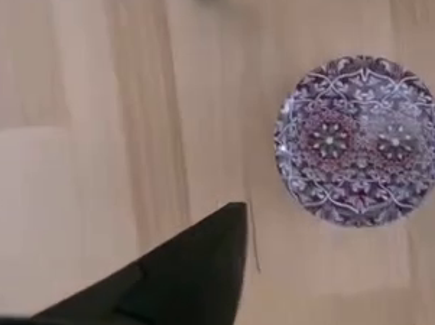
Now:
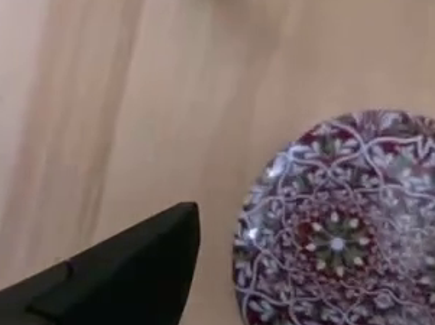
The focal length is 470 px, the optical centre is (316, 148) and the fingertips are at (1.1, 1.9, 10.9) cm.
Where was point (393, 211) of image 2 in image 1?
[356, 115]
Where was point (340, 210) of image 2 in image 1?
[326, 122]
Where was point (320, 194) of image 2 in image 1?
[313, 116]
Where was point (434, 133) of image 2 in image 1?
[369, 64]
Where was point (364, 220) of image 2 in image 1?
[341, 124]
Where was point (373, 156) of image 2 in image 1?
[337, 87]
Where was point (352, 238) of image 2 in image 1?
[337, 135]
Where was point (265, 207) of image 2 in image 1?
[286, 131]
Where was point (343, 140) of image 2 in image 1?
[318, 83]
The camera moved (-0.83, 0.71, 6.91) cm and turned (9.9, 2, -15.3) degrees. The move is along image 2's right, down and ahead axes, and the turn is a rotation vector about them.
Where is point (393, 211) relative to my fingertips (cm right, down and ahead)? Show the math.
Match in image 1: (356, 115)
Lens distortion: small
Without the rotation = (356, 115) rotated by (-9.9, -2, 15.3) degrees = (336, 205)
Disparity in x = 336 - 393 = -57 px
Pixels from centre = 336 - 316 = 20 px
Depth = (focal length × move right - pixels from centre × move ahead) / disparity = (470 × (-0.83) - 20 × 6.91) / (-57) = (-390.1 - 138.2) / (-57) = -528.3 / (-57) = 9.3 cm
Right of the camera = (x - centre x) × depth / focal length = (393 - 316) × 9.3 / 470 = 1.5 cm
Down from the camera = (y - centre y) × depth / focal length = (211 - 148) × 9.3 / 470 = 1.2 cm
Offset = (right, down, depth) - fingertips = (1.5, 1.2, 9.3) - (1.1, 1.9, 10.9) = (0.4, -0.7, -1.6) cm
Would the fingertips close on that exact spot? maybe
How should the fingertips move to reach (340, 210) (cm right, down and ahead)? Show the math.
Match in image 1: (326, 122)
Lens distortion: small
Without the rotation = (326, 122) rotated by (-9.9, -2, 15.3) degrees = (305, 204)
Disparity in x = 305 - 340 = -35 px
Pixels from centre = 305 - 316 = -11 px
Depth = (focal length × move right - pixels from centre × move ahead) / disparity = (470 × (-0.83) - (-11) × 6.91) / (-35) = (-390.1 - (-76.01)) / (-35) = -314.09 / (-35) = 9.0 cm
Right of the camera = (x - centre x) × depth / focal length = (340 - 316) × 9.0 / 470 = 0.5 cm
Down from the camera = (y - centre y) × depth / focal length = (210 - 148) × 9.0 / 470 = 1.2 cm
Offset = (right, down, depth) - fingertips = (0.5, 1.2, 9.0) - (1.1, 1.9, 10.9) = (-0.6, -0.7, -1.9) cm
Would the fingertips close on that exact spot? maybe
